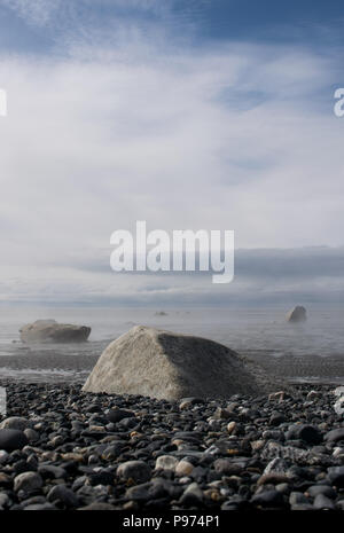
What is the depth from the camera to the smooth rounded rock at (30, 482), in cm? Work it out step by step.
Edges: (13, 482), (42, 482)
Real size across the view: about 22.7 cm
Apparent size = 42 - 13 = 29 px
Focal length: about 540 px
Depth = focal length * real size / apparent size = 540 * 22.7 / 29 = 422.7 cm
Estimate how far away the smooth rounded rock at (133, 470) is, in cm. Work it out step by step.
Edges: (116, 471), (151, 471)
Real size across the view: about 28.4 cm
Apparent size = 151 - 116 = 35 px
Depth = focal length * real size / apparent size = 540 * 28.4 / 35 = 438.2 cm
